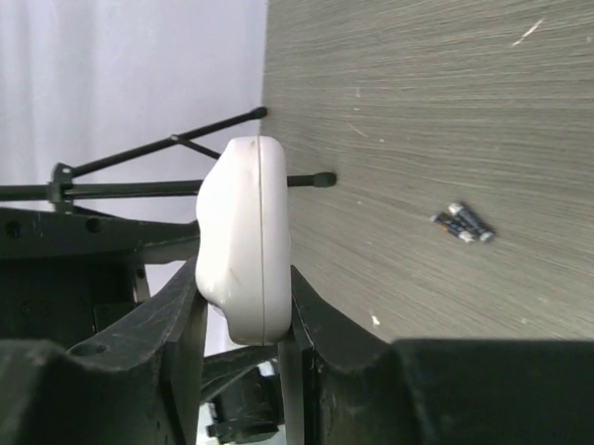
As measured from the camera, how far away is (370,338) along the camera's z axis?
84mm

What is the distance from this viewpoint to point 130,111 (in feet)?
2.16

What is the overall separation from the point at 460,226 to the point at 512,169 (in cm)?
5.9

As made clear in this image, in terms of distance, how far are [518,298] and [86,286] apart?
0.965ft

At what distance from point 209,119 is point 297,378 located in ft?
2.26

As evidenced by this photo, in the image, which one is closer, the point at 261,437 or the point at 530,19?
the point at 530,19

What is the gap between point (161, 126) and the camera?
688 mm

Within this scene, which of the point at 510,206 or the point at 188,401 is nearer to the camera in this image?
the point at 188,401

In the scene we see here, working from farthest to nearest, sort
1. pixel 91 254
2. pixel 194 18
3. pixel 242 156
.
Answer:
pixel 194 18, pixel 91 254, pixel 242 156

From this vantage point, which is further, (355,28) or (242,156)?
(355,28)

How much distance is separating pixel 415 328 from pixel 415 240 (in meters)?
0.08

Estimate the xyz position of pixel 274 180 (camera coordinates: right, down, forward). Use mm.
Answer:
(-6, -11, 111)

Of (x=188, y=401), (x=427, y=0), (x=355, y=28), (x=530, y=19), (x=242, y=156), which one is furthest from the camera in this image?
(x=355, y=28)

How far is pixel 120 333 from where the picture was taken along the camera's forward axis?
7.9cm

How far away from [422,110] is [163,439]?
383mm

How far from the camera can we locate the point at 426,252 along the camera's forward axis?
405 millimetres

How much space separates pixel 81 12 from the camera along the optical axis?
589 millimetres

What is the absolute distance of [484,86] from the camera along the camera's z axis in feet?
1.14

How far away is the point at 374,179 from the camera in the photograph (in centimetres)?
46.1

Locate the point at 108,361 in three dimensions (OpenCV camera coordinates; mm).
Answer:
(-29, 22, 65)

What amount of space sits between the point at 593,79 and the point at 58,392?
1.098ft

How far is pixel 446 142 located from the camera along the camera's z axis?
0.38m

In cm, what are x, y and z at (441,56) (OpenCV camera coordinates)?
(12.1, -14.1, 37.9)
